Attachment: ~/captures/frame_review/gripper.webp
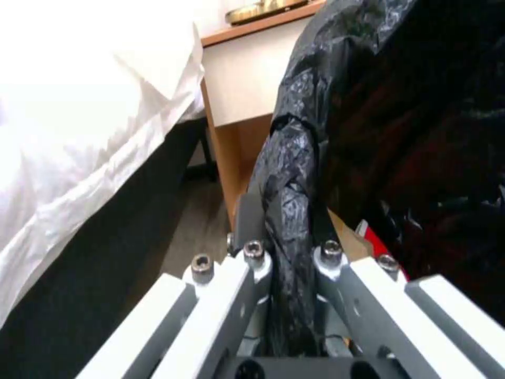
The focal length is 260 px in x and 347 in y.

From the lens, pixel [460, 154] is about 0.192 metres away.
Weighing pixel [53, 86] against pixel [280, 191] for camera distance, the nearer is pixel [280, 191].
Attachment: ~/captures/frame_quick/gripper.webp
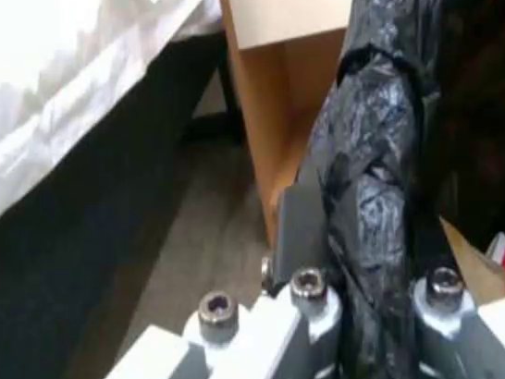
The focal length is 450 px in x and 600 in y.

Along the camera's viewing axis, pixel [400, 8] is 0.107 metres out.
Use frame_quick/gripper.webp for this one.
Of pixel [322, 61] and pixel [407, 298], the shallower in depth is pixel [407, 298].
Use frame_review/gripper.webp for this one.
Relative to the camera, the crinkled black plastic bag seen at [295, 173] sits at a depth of 0.103 metres.
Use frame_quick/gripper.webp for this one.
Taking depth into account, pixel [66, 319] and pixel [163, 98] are 0.297 metres apart.
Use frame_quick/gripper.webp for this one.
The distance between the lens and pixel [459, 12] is 0.113 metres.
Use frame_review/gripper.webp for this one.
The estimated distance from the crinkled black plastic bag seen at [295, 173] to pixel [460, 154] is 0.166 metres.
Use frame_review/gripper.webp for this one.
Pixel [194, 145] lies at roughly 0.843 metres from the camera.
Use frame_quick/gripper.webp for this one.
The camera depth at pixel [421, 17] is 0.107 metres.
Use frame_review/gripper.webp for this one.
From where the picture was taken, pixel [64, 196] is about 0.285 metres away.
